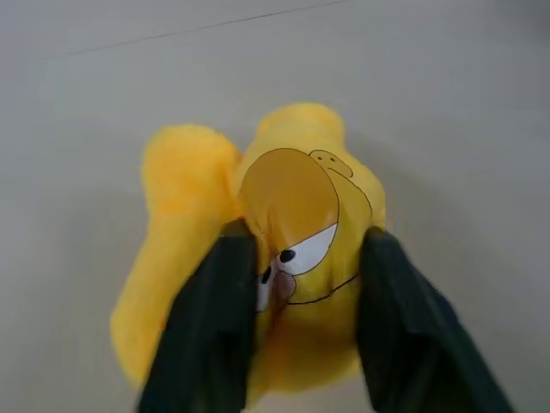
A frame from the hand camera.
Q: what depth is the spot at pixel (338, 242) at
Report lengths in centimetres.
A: ~8.0 cm.
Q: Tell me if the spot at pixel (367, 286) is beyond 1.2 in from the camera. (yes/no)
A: Yes.
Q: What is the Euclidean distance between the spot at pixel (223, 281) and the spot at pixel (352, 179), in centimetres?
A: ~4.5 cm.
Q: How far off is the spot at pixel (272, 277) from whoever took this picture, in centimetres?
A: ~8.2 cm.
